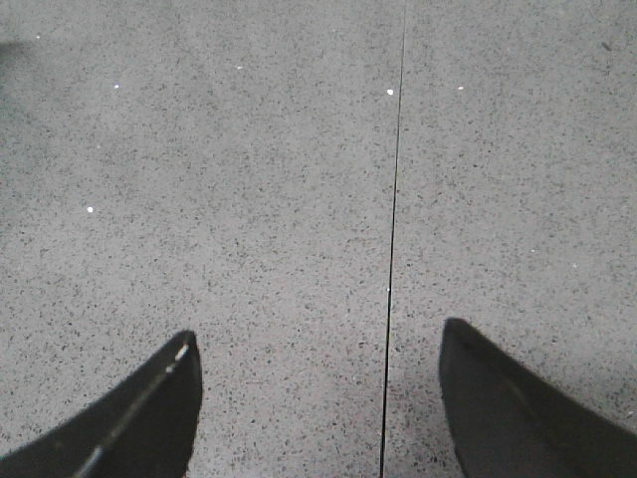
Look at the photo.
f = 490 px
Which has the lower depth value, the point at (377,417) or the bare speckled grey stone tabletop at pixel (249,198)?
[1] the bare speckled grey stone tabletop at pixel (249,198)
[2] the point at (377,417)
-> [2] the point at (377,417)
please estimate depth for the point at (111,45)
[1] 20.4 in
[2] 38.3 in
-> [1] 20.4 in
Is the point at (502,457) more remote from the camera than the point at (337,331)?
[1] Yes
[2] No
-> [2] No
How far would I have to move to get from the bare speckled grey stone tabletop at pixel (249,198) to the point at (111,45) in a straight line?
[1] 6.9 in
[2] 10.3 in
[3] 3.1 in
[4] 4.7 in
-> [2] 10.3 in
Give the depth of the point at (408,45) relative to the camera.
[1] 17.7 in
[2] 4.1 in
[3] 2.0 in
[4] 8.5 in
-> [1] 17.7 in
